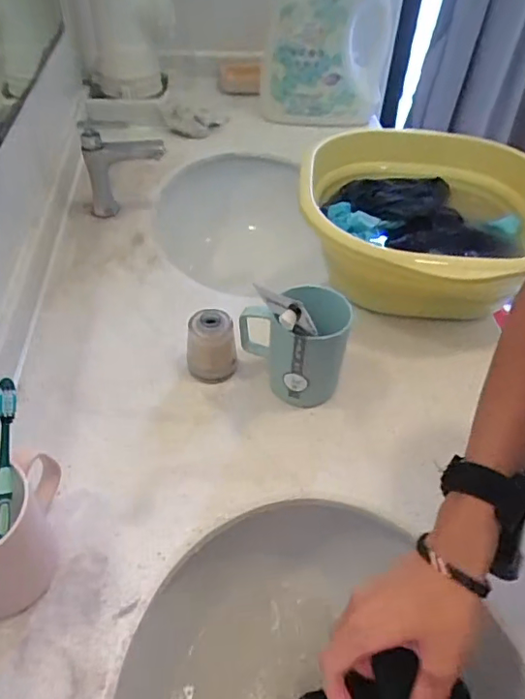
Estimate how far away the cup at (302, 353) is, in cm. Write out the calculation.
Edges: (300, 286), (300, 407)
True span: about 12.6 cm
Span in pixels = 407 - 286 = 121 px
Focal length: about 550 px
Depth = focal length * true span / span in pixels = 550 * 12.6 / 121 = 57.3 cm
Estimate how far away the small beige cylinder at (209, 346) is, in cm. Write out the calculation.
Edges: (211, 308), (211, 383)
True span: about 8.2 cm
Span in pixels = 383 - 308 = 75 px
Depth = focal length * true span / span in pixels = 550 * 8.2 / 75 = 60.1 cm
